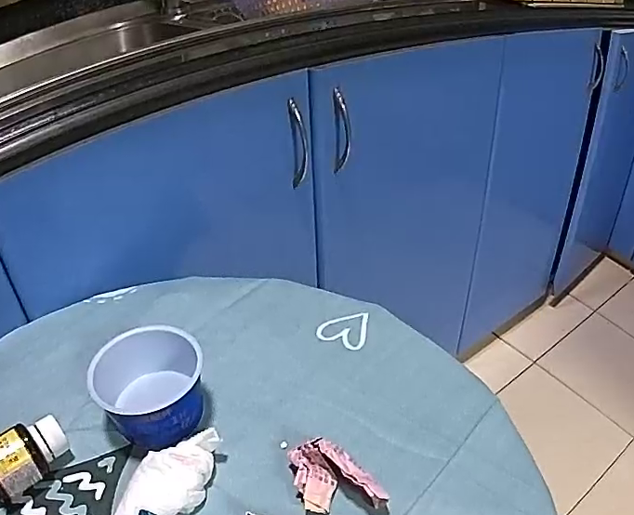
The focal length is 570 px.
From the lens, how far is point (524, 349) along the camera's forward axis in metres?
1.29

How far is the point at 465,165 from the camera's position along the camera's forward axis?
895 mm

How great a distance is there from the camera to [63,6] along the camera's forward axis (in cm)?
86.9

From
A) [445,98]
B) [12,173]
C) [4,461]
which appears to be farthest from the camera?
[445,98]

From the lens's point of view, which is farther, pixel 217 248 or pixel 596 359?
pixel 596 359

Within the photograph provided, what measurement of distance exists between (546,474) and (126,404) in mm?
891

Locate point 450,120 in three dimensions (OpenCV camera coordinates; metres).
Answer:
(0.193, -0.209, 0.818)

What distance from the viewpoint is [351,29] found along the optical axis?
0.64 metres

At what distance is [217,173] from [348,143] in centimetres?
16.7

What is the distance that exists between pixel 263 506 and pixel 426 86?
1.964 ft

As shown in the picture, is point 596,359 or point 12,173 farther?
point 596,359

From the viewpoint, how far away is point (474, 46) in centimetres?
77.3

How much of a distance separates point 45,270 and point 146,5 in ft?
2.04

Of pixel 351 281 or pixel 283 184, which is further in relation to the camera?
pixel 351 281

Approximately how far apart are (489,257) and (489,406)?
0.72 metres

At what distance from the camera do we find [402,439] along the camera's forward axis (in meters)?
0.39

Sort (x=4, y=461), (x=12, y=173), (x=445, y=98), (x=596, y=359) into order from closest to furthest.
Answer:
(x=4, y=461) < (x=12, y=173) < (x=445, y=98) < (x=596, y=359)

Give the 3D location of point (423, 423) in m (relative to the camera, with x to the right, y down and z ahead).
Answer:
(0.078, 0.119, 0.398)

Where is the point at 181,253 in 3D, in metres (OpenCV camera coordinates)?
(-0.149, -0.008, 0.623)

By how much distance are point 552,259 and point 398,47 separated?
2.708 feet

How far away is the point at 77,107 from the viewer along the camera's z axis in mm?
481

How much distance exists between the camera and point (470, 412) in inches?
15.96

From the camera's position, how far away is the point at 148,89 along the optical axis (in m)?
0.51
